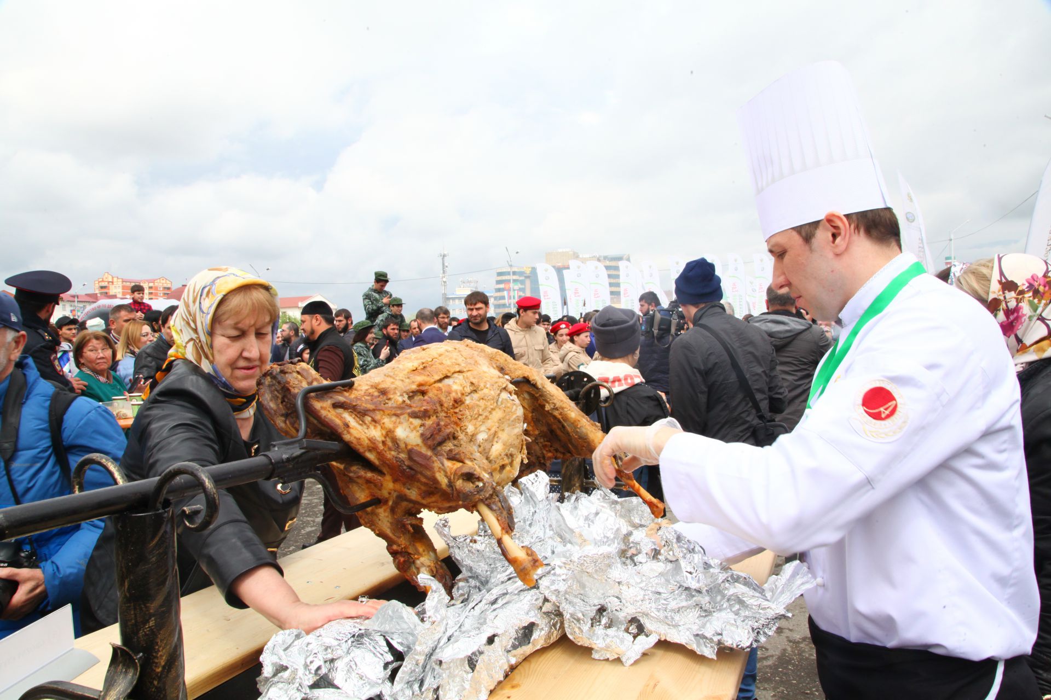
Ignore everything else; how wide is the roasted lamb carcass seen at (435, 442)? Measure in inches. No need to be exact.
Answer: approximately 17 in
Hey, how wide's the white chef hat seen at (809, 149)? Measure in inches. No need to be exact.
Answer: approximately 9 in
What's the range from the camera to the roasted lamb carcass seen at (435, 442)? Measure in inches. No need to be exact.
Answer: approximately 45 in
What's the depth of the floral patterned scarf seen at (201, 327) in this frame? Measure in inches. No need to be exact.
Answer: approximately 53 in
